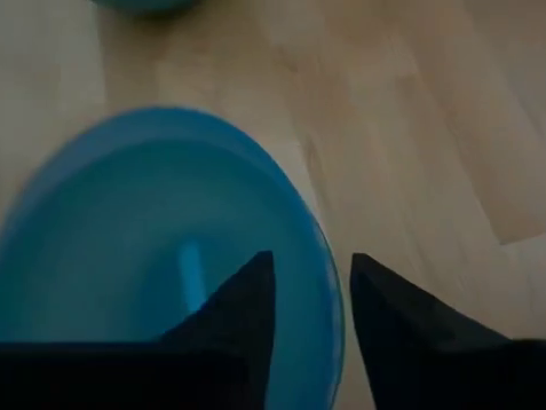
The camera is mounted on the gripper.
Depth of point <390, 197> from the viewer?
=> 21.7 cm.
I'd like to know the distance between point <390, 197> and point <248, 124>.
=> 10.4 cm.
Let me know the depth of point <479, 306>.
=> 19.2 cm.
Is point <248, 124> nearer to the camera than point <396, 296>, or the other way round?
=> Point <396, 296>.
